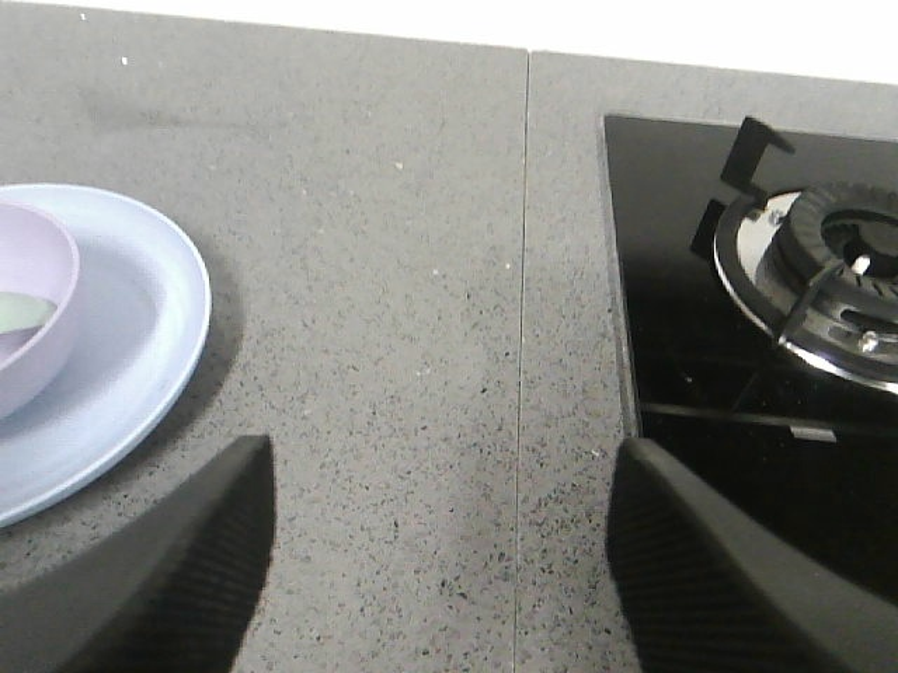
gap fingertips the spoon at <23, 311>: 31.7 cm
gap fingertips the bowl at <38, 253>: 33.2 cm
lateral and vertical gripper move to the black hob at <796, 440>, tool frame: right: 17.6 cm, down: 11.4 cm
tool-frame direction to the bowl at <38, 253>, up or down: down
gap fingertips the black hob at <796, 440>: 29.1 cm
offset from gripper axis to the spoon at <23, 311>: left: 21.2 cm, down: 5.3 cm
